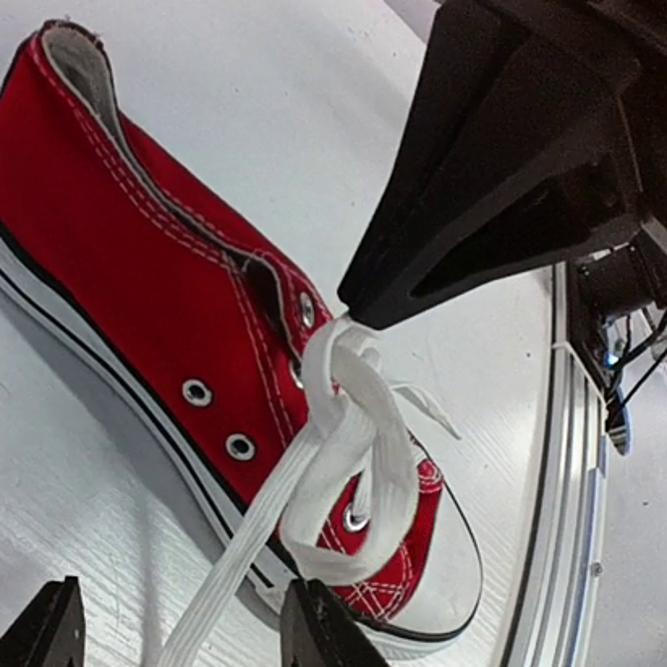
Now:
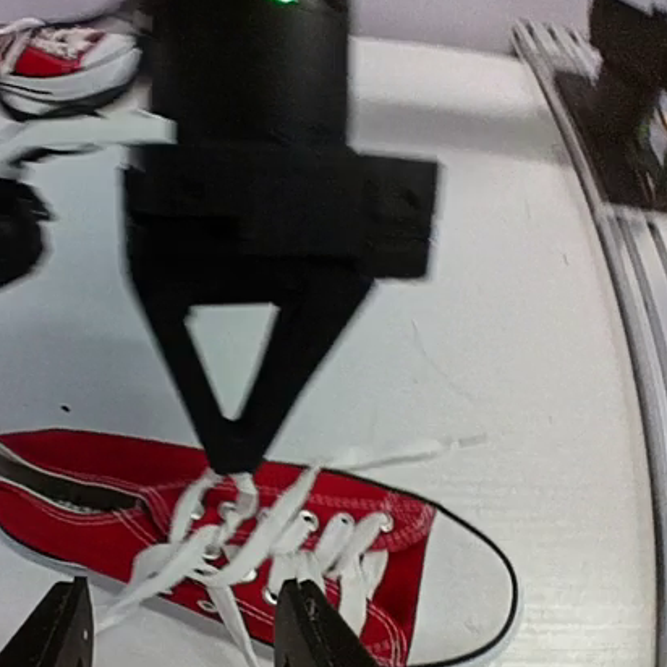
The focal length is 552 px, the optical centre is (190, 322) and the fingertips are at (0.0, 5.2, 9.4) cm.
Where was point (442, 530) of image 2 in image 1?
[446, 496]
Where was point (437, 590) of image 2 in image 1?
[440, 555]
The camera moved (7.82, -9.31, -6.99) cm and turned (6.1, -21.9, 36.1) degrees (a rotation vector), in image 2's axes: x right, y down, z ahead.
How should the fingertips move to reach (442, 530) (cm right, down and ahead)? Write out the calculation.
In image 1: (446, 496)
Lens distortion: large, but it has little effect on this depth
Corrected for the turn = (446, 496) rotated by (-6.1, 21.9, -36.1) degrees = (887, 292)
Disparity in x = 887 - 442 = 445 px
Pixels from centre = 887 - 190 = 697 px
Depth = (focal length * move right - pixels from centre * move ahead) / disparity = (552 * 7.82 - 697 * (-6.99)) / 445 = (4316.64 - (-4872.03)) / 445 = 9188.67 / 445 = 20.6 cm
Right of the camera ~ 10.6 cm
Down from the camera ~ 8.9 cm
From the fingertips = (right, down, depth) - fingertips = (10.6, 8.9, 20.6) - (0.0, 5.2, 9.4) = (10.6, 3.7, 11.2) cm
Between the fingers? no
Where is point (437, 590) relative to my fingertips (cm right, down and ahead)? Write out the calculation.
In image 1: (440, 555)
Lens distortion: large, but it has little effect on this depth
Corrected for the turn = (440, 555) rotated by (-6.1, 21.9, -36.1) degrees = (947, 364)
Disparity in x = 947 - 437 = 510 px
Pixels from centre = 947 - 190 = 757 px
Depth = (focal length * move right - pixels from centre * move ahead) / disparity = (552 * 7.82 - 757 * (-6.99)) / 510 = (4316.64 - (-5291.43)) / 510 = 9608.07 / 510 = 18.8 cm
Right of the camera ~ 9.9 cm
Down from the camera ~ 10.7 cm
From the fingertips = (right, down, depth) - fingertips = (9.9, 10.7, 18.8) - (0.0, 5.2, 9.4) = (9.9, 5.5, 9.4) cm
Between the fingers? no
